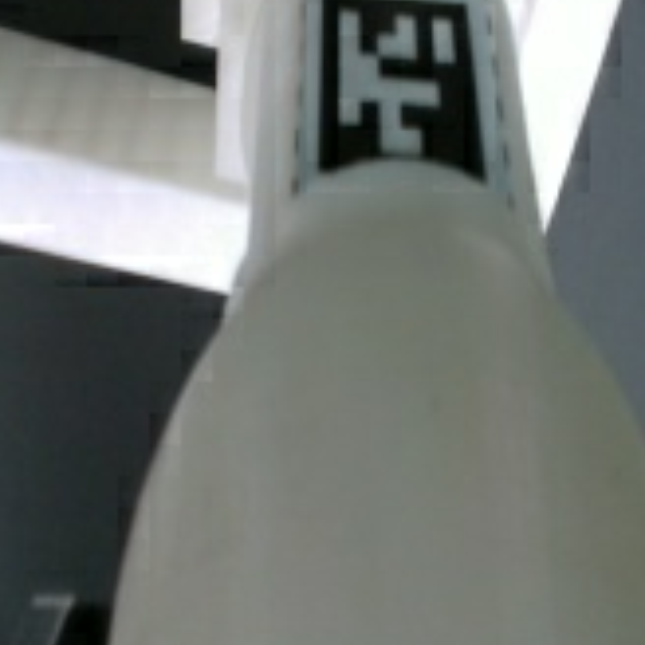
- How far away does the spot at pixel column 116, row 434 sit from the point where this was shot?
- 25.6cm.
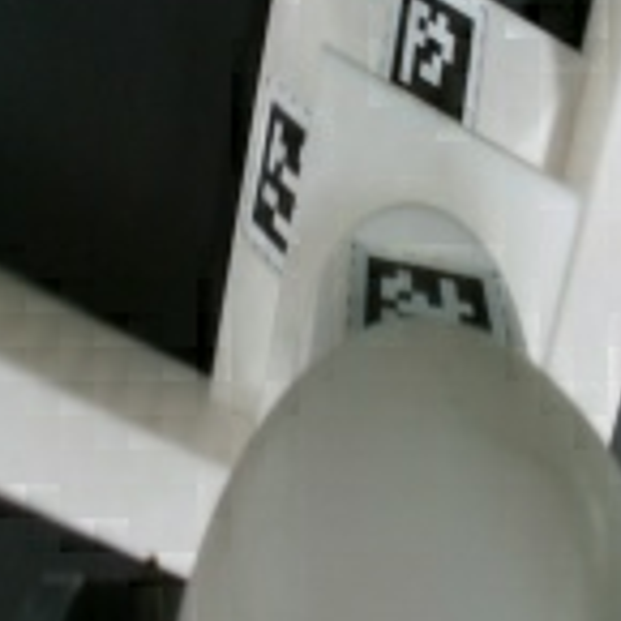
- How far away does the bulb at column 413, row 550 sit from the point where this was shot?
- 6.6cm.
